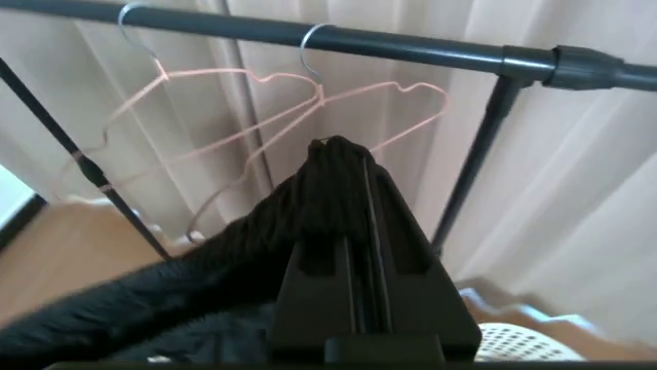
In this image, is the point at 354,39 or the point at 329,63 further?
the point at 329,63

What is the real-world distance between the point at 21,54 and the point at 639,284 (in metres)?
1.762

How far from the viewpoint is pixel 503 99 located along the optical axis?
0.314 meters

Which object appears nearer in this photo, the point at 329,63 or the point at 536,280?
the point at 329,63

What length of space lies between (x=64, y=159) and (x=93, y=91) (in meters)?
0.549

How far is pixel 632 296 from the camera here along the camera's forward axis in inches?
39.19

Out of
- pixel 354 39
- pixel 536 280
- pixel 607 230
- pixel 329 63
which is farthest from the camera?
pixel 536 280

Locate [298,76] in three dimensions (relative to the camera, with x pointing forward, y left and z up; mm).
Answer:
(659, 58, 215)

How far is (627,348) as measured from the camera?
121.5 cm

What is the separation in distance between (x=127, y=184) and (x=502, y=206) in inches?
48.32

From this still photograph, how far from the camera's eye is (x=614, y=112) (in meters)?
0.560

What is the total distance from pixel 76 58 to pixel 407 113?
773 mm

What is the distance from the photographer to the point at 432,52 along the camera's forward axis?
0.299 m

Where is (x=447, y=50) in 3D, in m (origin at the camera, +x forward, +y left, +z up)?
(0.296, -0.107, 0.120)

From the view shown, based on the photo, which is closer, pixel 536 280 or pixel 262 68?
pixel 262 68

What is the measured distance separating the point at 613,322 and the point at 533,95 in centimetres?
107.8

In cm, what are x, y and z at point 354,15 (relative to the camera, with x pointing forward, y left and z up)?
(54.8, -4.5, 28.0)

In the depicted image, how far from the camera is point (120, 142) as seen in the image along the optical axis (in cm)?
100.1

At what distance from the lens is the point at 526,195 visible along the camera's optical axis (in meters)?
0.776

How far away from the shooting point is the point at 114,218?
1683mm

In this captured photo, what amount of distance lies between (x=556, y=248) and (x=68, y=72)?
135.0 centimetres

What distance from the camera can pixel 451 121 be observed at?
25.77 inches

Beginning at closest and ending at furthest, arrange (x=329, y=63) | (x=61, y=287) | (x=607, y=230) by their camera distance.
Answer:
(x=329, y=63) < (x=607, y=230) < (x=61, y=287)
